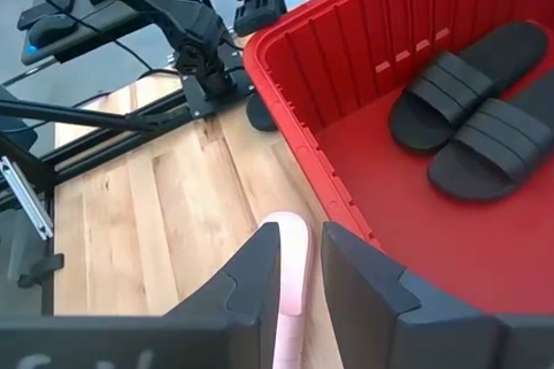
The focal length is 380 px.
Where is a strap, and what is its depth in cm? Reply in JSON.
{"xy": [506, 135], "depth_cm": 42.4}
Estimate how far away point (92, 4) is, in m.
0.900
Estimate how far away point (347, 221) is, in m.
0.290
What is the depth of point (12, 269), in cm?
168.8
